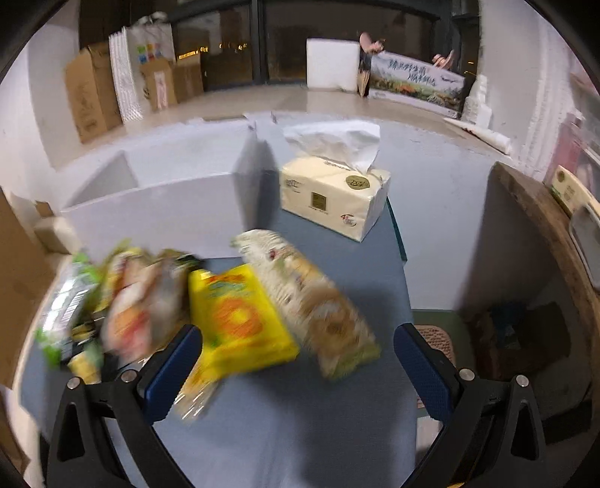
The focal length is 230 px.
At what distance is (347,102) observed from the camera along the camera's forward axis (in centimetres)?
43.8

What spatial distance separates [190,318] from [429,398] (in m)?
0.22

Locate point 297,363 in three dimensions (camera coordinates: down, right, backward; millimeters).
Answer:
(97, 1, -202)

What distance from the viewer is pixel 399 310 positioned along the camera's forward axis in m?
0.24

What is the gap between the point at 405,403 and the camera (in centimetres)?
16.8

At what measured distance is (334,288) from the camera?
7.66 inches

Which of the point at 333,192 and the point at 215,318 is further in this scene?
the point at 333,192

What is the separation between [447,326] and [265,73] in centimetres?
126.1

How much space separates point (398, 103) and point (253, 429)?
76.9 cm

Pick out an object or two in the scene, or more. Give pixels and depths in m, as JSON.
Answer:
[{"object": "tissue pack", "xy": [334, 195], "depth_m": 0.275}, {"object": "yellow packet", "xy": [240, 319], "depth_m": 0.207}]

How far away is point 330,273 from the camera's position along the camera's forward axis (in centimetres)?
27.2

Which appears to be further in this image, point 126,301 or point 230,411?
point 230,411

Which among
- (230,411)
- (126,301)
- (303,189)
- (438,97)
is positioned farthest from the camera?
(438,97)

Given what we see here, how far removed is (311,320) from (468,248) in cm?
56.9

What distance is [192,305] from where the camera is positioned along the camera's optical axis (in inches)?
8.56

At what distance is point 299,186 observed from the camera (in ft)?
0.98

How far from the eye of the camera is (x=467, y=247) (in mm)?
501

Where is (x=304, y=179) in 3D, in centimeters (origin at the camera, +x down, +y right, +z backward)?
(-10.4, 1.1, -28.6)
